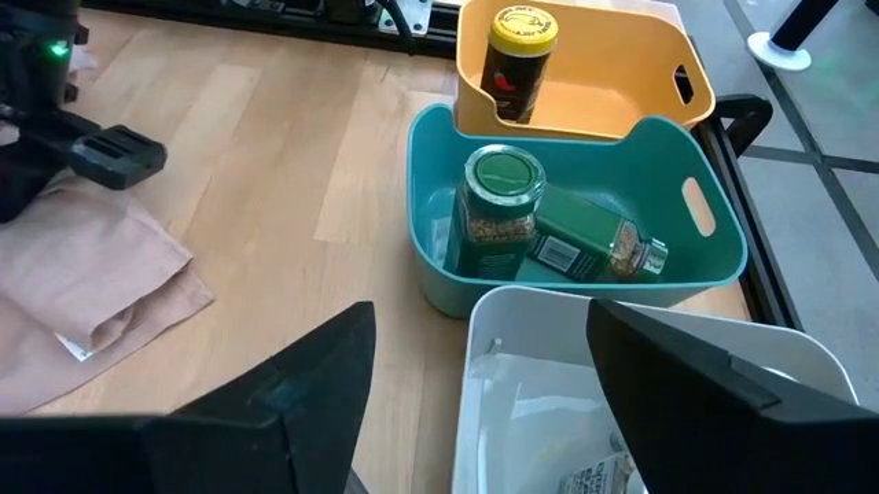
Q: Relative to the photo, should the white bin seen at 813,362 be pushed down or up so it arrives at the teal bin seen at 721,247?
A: up
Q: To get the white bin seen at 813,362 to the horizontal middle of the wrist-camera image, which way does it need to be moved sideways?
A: left
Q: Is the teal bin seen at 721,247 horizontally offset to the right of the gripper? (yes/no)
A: yes
